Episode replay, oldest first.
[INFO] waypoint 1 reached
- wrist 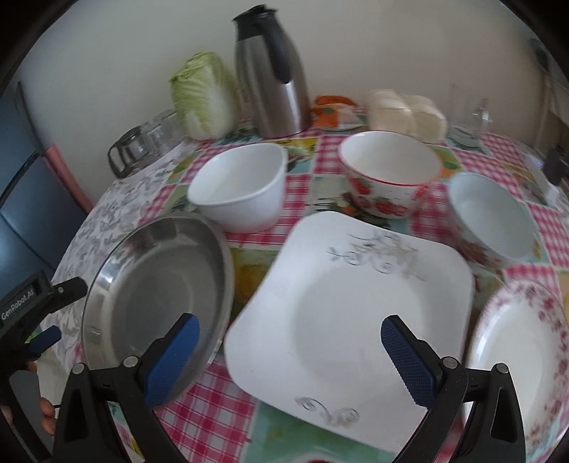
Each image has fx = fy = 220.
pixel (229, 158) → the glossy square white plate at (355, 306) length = 0.23 m
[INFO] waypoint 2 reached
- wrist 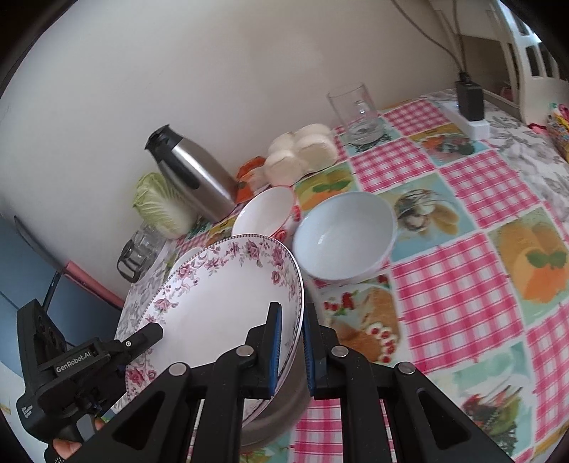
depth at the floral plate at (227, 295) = 0.19 m
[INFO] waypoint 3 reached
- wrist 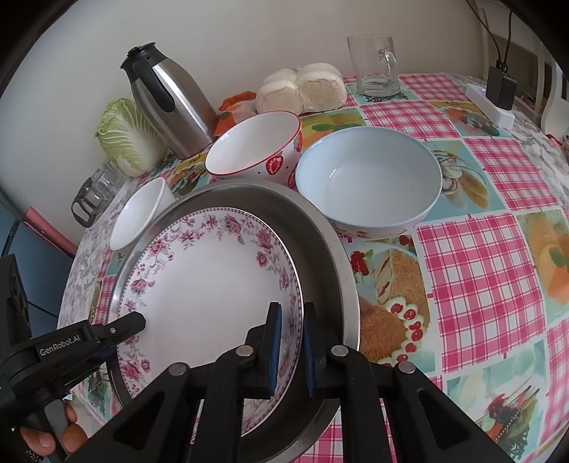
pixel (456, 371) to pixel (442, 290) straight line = 0.07 m
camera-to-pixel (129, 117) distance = 0.32 m
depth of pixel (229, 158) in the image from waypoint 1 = 0.26 m
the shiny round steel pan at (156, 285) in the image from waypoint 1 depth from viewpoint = 0.23 m
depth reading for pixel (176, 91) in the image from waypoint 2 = 0.42 m
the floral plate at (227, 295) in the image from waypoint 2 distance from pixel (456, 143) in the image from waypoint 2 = 0.41 m
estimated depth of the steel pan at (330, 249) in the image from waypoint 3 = 0.12 m
